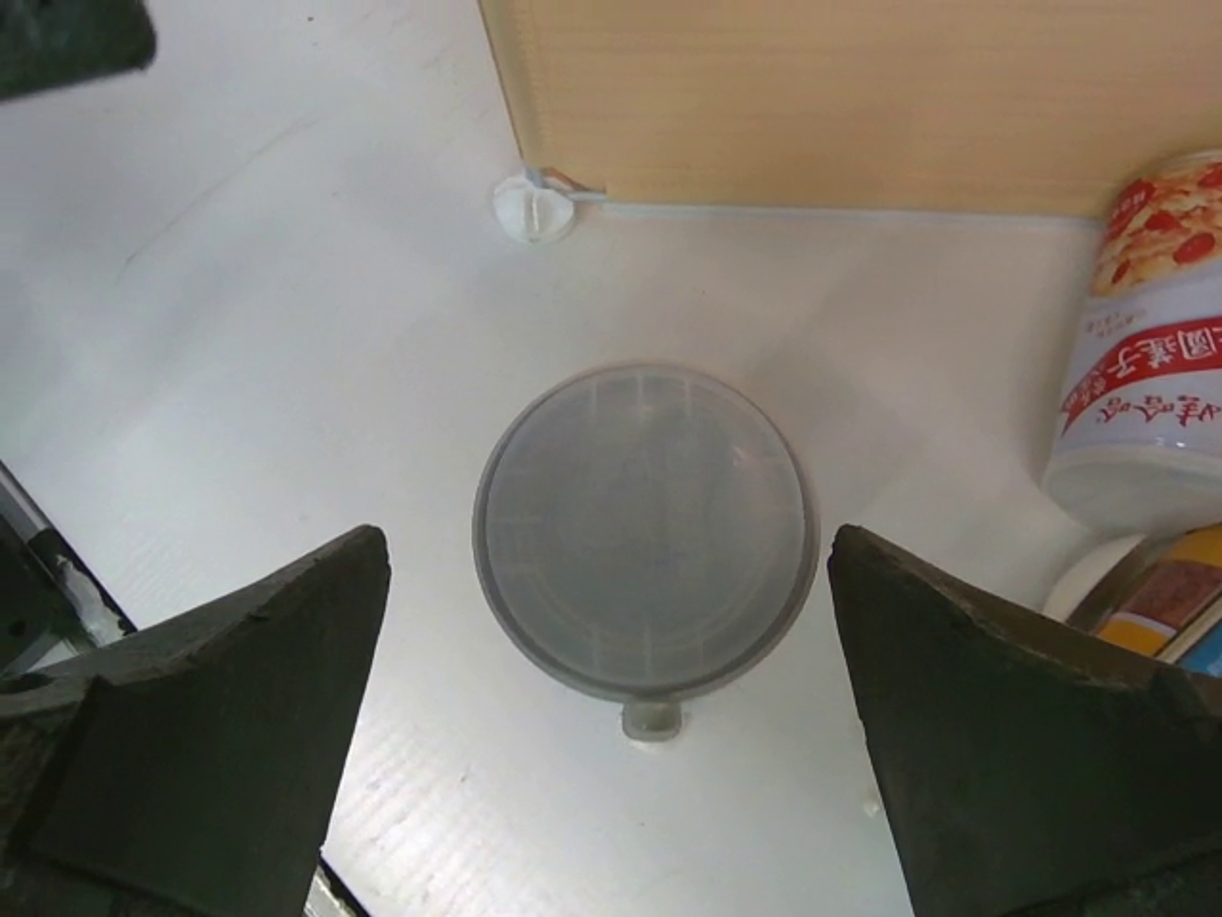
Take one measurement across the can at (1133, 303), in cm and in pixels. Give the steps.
Physical span ≈ 12.9 cm
Opposite edges: (1133, 178), (1133, 530)
Apparent span = 530 - 178 = 352 px
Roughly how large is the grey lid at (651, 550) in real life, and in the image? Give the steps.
Physical span ≈ 6.3 cm
Opposite edges: (568, 383), (718, 683)
Apparent span = √((718 - 568)² + (683 - 383)²) = 335 px
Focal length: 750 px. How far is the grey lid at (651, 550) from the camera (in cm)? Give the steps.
Depth = focal length × physical span / apparent span = 750 × 6.3 / 335 = 14.1 cm
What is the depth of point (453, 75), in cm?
35.4
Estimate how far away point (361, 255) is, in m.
0.328
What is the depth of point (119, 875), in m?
0.072
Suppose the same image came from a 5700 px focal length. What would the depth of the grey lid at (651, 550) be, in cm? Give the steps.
Depth = focal length × physical span / apparent span = 5700 × 6.3 / 335 = 107.2 cm
